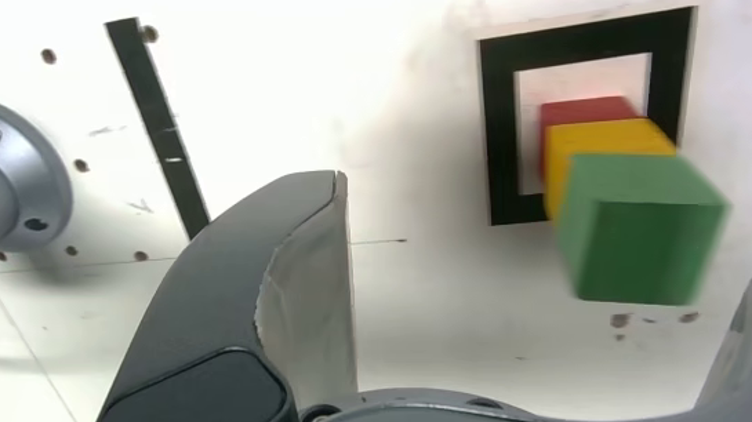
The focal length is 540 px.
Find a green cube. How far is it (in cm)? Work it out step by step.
Location: (640, 219)
Edges: (556, 224), (717, 232)
Size in pixels = sqrt((717 - 556)**2 + (232 - 224)**2) = 161 px
Real size ~ 5.5 cm
Distance from the camera = focal length * real size / size in pixels = 540 * 5.5 / 161 = 18.4 cm
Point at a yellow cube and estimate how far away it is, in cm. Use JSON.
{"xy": [638, 135], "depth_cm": 21.7}
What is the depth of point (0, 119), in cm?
31.2
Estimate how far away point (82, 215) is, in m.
0.35
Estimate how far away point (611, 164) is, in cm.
19.5
